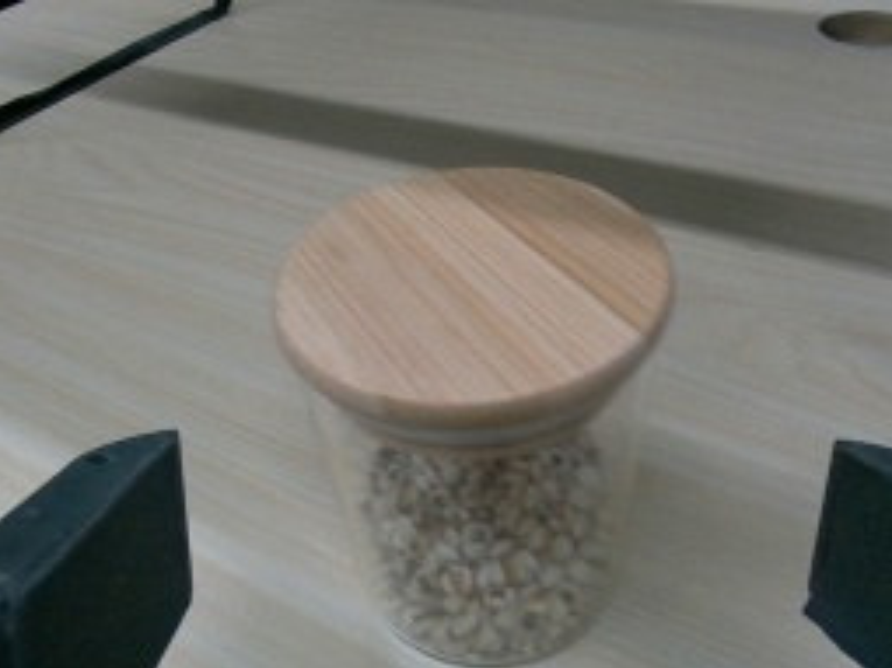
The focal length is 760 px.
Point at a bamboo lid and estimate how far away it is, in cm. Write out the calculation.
Location: (473, 292)
Endpoints: (277, 314), (671, 292)
Span in pixels = √((671 - 277)² + (314 - 292)²) = 395 px
True span ≈ 6.3 cm
Depth = focal length · true span / span in pixels = 760 · 6.3 / 395 = 12.1 cm
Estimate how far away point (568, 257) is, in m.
0.126
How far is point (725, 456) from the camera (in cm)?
20.4
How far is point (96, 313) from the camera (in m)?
0.276
